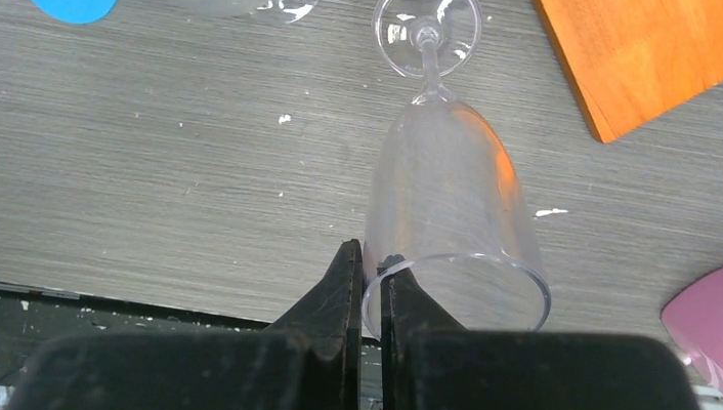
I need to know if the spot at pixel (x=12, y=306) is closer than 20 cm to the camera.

nope

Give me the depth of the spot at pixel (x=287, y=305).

about 41.1 cm

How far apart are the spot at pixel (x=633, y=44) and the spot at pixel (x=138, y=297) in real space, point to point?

about 45.7 cm

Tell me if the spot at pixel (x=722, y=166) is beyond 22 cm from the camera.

yep

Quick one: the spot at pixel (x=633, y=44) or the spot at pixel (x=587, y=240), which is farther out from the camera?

the spot at pixel (x=587, y=240)

